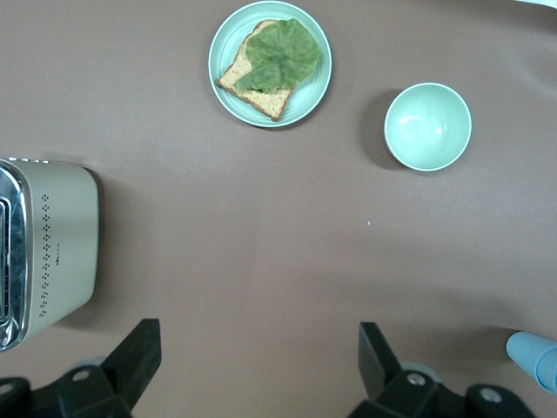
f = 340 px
Question: What is the lateral distance, with direction, from the gripper tips to the toaster at (52,252) in cm?
Answer: 30.9 to the left

Question: How much distance separates the camera from the toaster at (52,252) in cm? Number only.
Answer: 46.6

